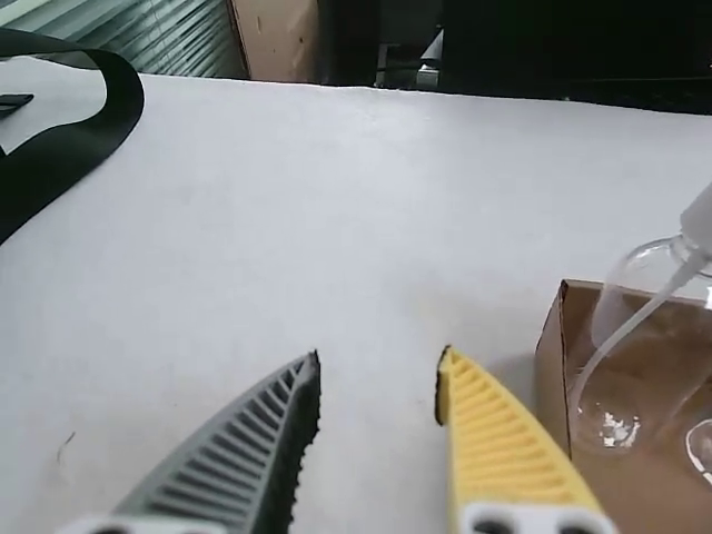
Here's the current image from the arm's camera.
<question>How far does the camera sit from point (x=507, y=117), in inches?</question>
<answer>It's roughly 17.3 in from the lens.</answer>
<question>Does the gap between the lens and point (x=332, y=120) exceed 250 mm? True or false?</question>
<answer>True</answer>
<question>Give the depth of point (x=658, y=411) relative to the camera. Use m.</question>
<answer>The depth is 0.206 m.</answer>
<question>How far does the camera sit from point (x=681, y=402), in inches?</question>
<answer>Maybe 7.7 in.</answer>
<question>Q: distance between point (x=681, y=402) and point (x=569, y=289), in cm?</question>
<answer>My estimate is 5.9 cm.</answer>
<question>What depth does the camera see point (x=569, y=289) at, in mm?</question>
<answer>Estimated at 215 mm.</answer>
